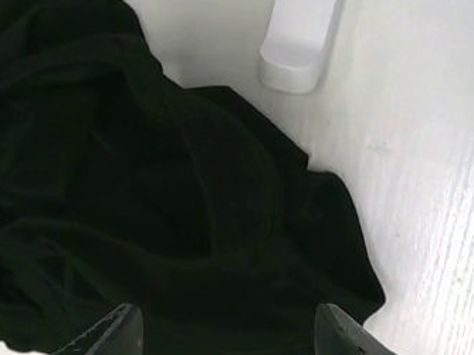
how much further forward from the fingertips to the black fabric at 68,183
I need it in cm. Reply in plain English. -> Something like 10.2 cm.
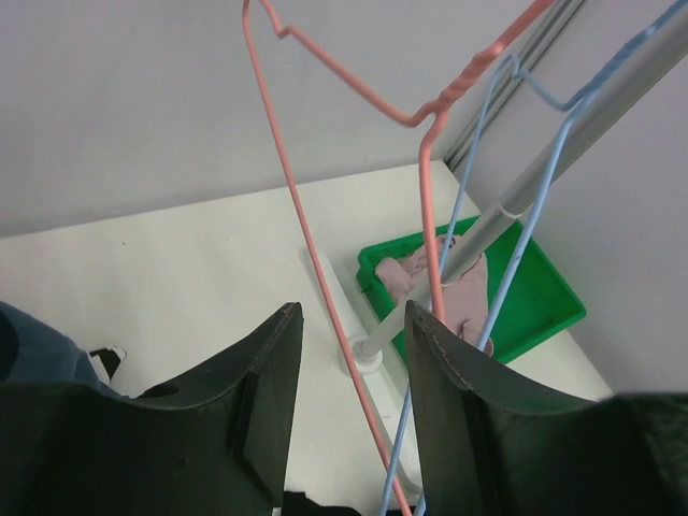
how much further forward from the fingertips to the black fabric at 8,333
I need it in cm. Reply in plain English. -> Something like 8.3 cm.
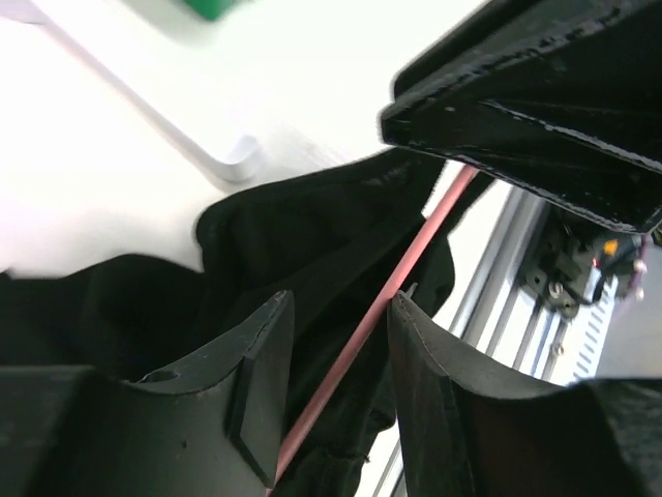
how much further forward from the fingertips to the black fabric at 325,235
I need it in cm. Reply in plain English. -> Something like 6.7 cm.
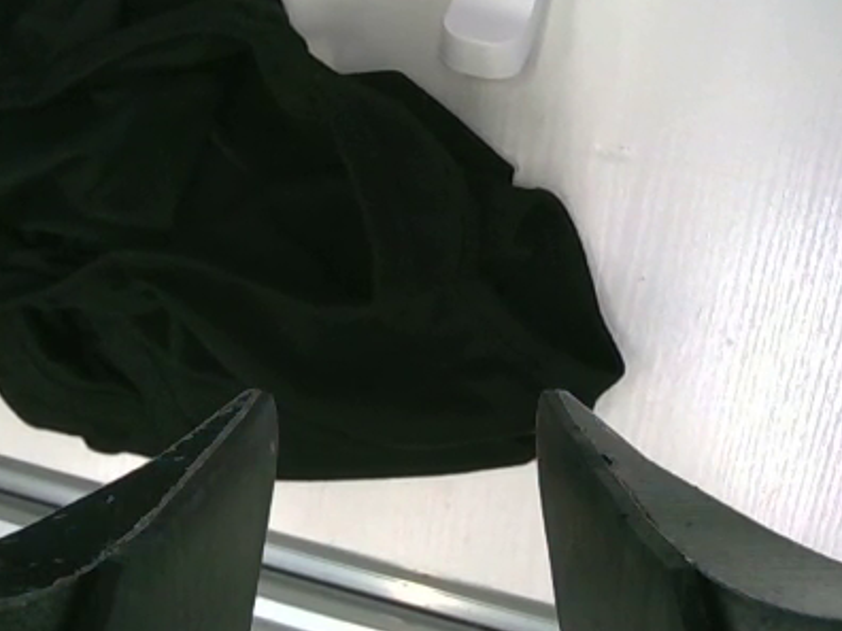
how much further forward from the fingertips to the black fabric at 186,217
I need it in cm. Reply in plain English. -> Something like 11.4 cm.
